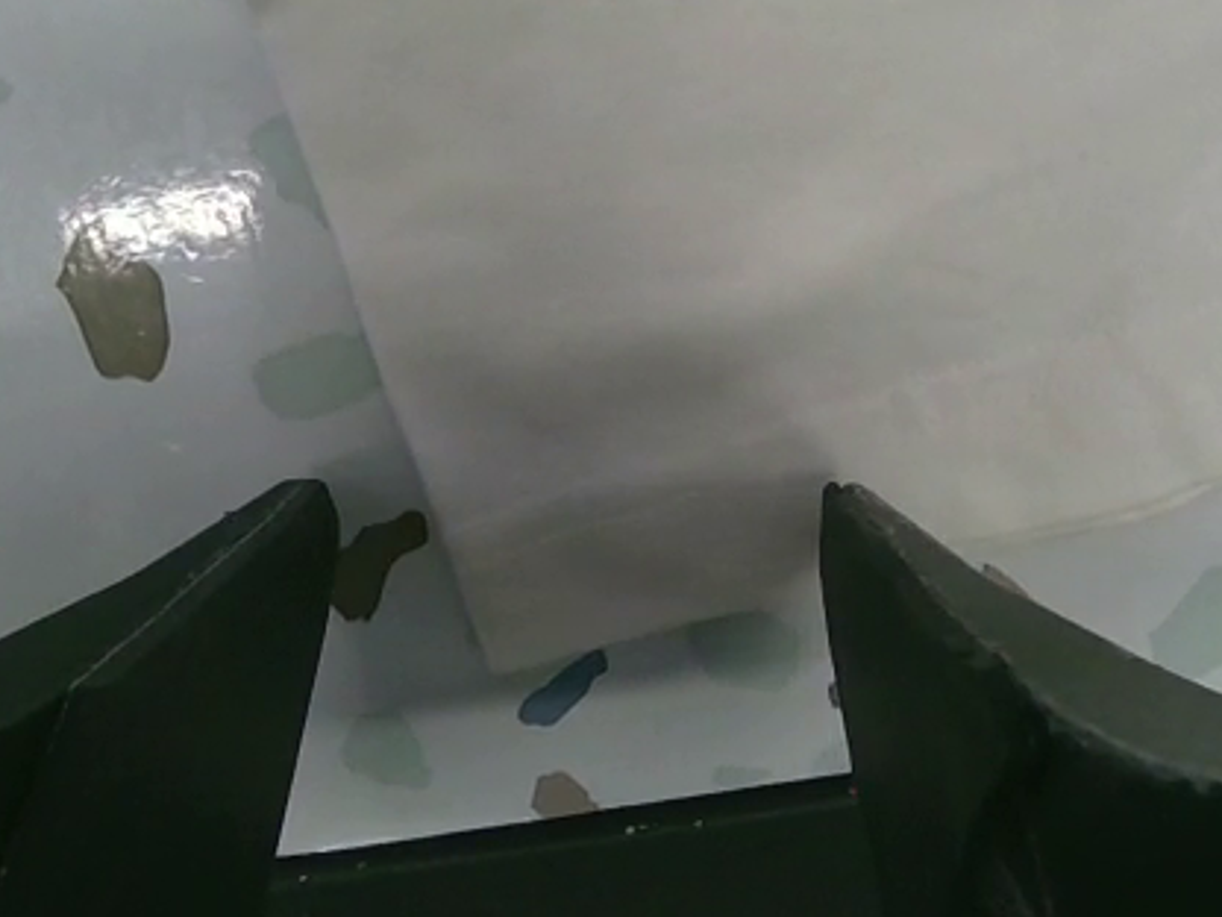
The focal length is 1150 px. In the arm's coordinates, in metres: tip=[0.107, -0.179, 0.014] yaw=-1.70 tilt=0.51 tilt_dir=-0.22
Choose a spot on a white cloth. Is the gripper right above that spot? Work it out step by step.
White cloth: pixel (953, 60)
Where the gripper would land: (572, 491)
Gap right in the image ≈ 0.045 m
Gap up in the image ≈ 0.057 m
Image right, in the arm's axes = (cos(yaw), sin(yaw)) = (cos(-1.70), sin(-1.70)) = (-0.129, -0.992)
Image up, in the arm's axes = (-sin(yaw), cos(yaw)) = (0.992, -0.129)
Move = gap right * image right + gap up * image up = 0.045 * (-0.129, -0.992) + 0.057 * (0.992, -0.129) = (0.051, -0.052) m
Goal = tip + move = (0.107, -0.179) + (0.051, -0.052) = (0.158, -0.231) m
Distance to move = sqrt(0.051^2 + (-0.052)^2) = 0.073 m
Lined up (within 0.02 m)? 0.073 >= 0.02, so no
